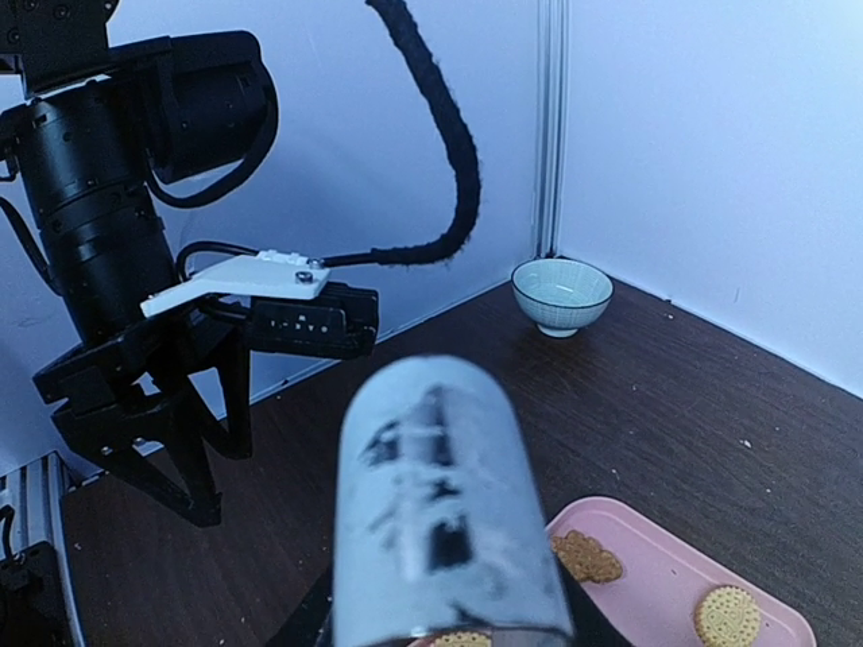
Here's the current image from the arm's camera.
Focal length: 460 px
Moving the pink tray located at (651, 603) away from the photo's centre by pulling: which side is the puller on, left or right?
right

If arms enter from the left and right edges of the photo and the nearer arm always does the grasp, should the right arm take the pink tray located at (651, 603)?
yes

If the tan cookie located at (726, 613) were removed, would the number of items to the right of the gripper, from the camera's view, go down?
yes

